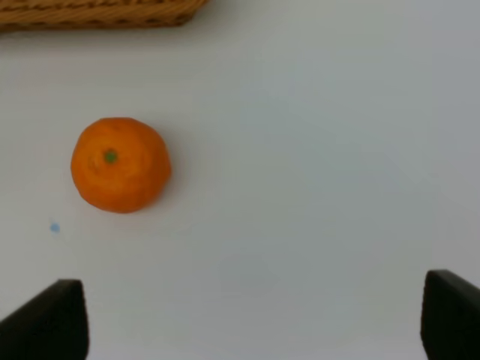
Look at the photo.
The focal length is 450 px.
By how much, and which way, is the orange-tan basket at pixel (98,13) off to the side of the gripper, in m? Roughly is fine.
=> 0.11 to the left
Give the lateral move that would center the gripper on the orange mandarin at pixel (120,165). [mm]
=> 92 to the left
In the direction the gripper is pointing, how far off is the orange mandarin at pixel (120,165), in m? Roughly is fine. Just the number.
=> 0.22
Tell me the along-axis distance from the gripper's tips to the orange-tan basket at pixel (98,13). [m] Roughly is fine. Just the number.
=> 0.28
